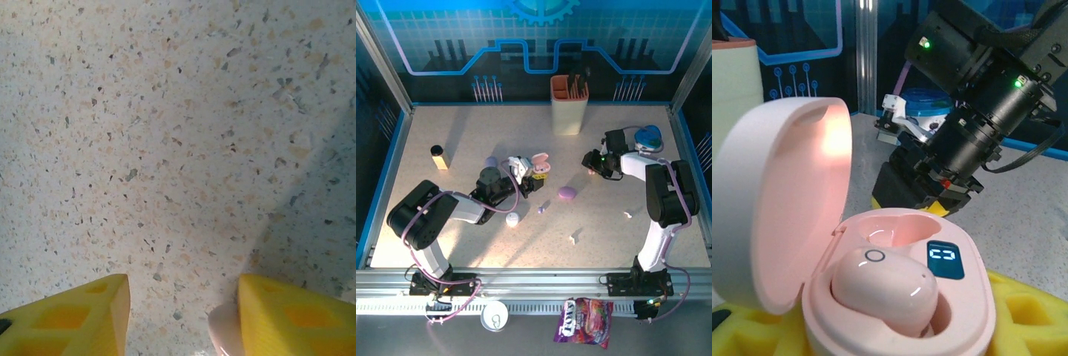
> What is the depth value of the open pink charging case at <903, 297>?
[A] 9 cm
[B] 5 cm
[B] 5 cm
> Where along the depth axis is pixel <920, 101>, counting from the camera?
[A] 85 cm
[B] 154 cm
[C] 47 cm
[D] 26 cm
[C] 47 cm
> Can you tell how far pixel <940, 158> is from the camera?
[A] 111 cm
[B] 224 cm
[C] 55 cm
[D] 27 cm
[D] 27 cm
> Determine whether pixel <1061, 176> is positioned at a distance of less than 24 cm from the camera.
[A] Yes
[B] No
[B] No
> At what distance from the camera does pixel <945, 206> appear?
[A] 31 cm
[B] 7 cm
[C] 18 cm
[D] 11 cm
[A] 31 cm
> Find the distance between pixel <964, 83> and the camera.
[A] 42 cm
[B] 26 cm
[B] 26 cm
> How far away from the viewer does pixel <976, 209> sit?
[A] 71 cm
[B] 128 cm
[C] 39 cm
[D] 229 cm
[C] 39 cm
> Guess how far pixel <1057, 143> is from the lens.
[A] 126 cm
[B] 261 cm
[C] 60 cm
[C] 60 cm
